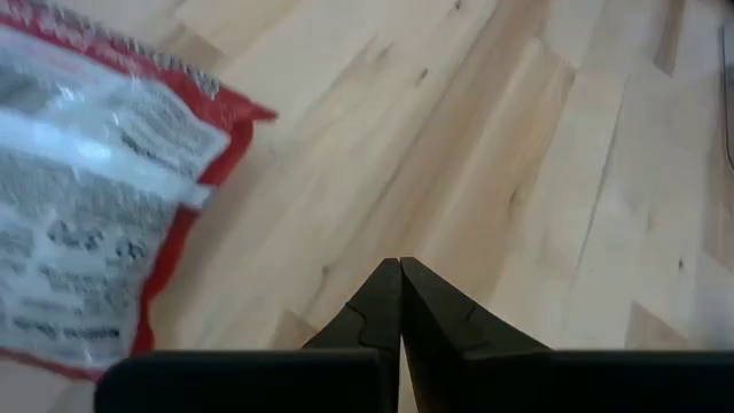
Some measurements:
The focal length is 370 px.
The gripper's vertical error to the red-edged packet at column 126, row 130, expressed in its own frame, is 39 mm up.
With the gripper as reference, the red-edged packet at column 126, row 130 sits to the left.
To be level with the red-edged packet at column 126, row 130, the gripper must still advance 24 mm.
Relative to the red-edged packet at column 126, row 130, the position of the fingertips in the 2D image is lower.
